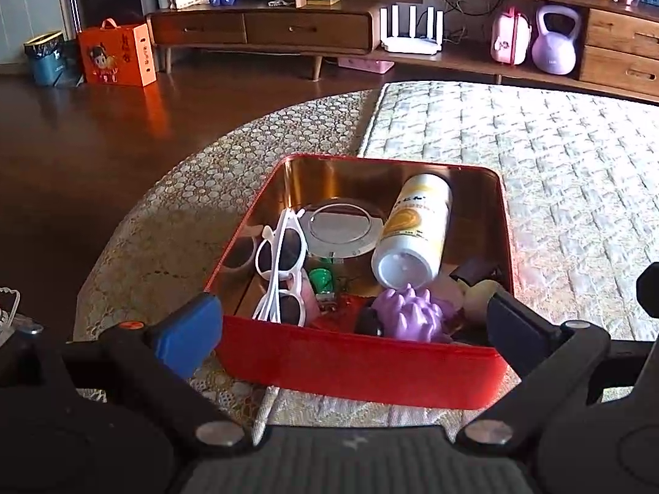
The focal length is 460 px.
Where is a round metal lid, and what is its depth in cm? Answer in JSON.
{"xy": [341, 227], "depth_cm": 35.9}
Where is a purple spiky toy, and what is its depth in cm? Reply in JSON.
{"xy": [412, 313], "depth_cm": 25.5}
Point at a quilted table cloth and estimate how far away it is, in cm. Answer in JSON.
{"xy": [605, 172], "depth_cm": 47.4}
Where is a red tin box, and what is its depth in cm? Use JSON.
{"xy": [360, 364], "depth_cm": 24.2}
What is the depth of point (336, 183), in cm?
39.7
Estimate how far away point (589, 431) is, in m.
0.053
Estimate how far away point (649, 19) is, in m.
1.371
